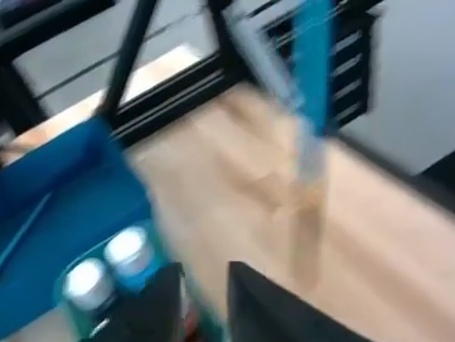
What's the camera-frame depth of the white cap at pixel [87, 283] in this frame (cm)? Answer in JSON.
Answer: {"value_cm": 29.2}
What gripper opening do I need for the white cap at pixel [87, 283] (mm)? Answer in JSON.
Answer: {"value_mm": 31}
